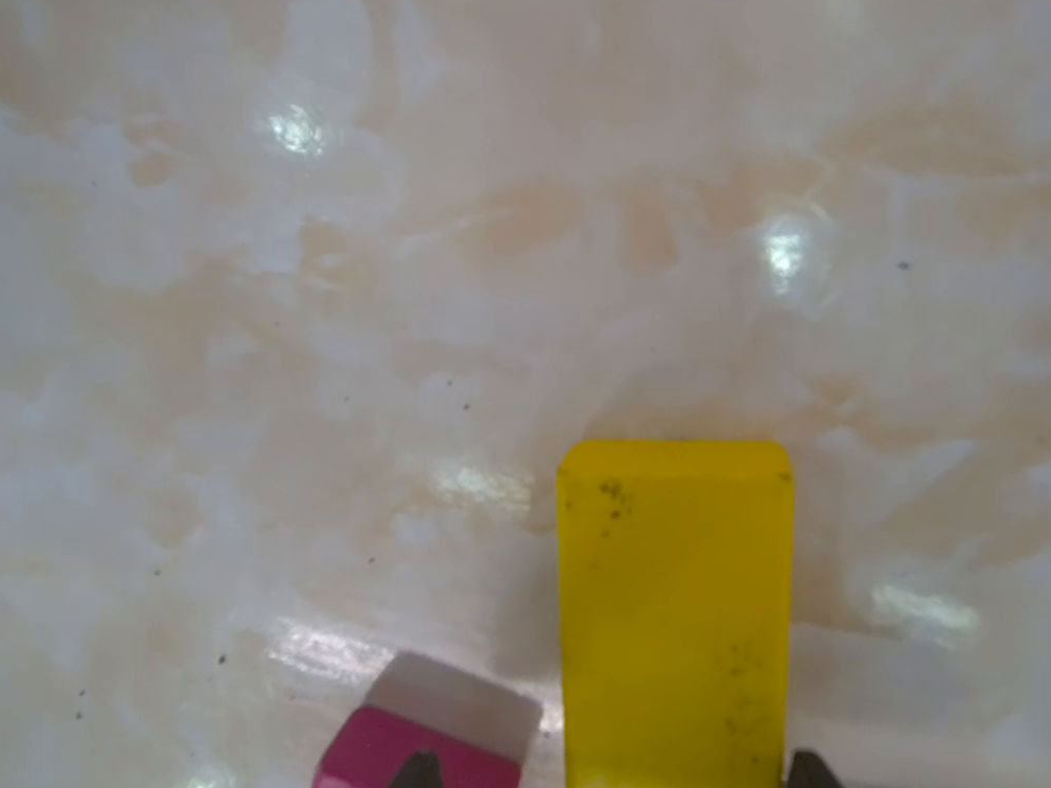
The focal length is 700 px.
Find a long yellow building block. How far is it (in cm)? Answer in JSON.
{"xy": [671, 514], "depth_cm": 8.3}
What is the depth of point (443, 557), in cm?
10.8
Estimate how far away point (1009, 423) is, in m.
0.095
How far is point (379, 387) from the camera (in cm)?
10.4
